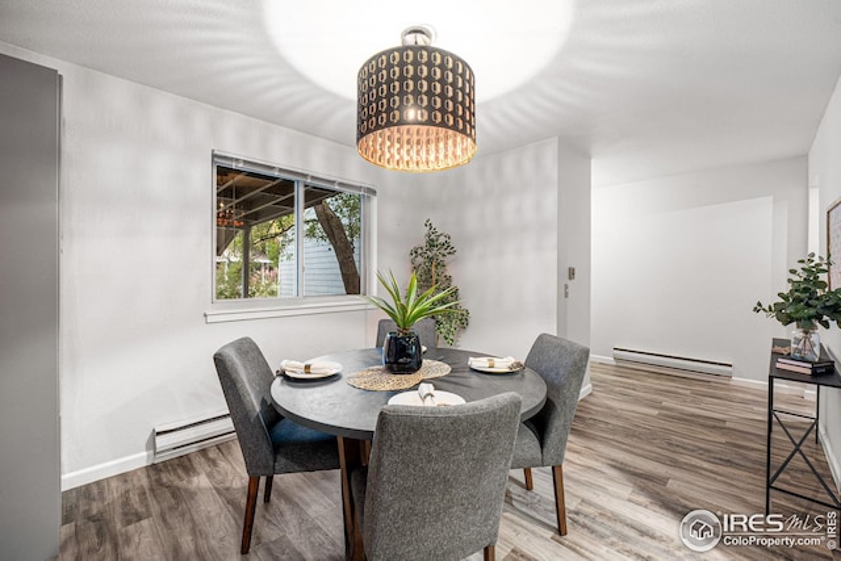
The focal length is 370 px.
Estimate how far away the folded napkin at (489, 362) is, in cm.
193.1
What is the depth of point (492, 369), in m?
1.859
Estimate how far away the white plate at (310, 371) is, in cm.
175.2
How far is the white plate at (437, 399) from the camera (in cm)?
142.3
